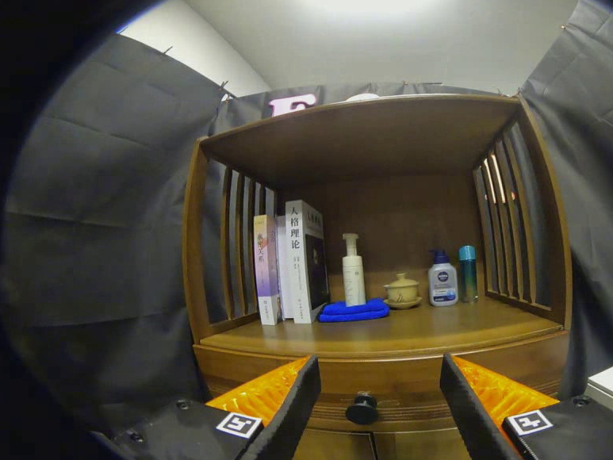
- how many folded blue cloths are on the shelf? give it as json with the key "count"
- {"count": 1}
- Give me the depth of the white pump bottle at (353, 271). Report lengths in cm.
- 52 cm.
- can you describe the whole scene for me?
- a wooden cabinet with an open shelf stands in front of dark grey sheeting. on the shelf there are some books, a folded blue cloth, a lidded cup on a saucer and a few bottles. two orange gripper fingers reach in from the bottom of the view.
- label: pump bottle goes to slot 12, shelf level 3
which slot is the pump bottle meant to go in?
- slot 12
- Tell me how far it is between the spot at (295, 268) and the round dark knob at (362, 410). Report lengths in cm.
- 32 cm.
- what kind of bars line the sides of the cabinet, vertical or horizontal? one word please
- vertical
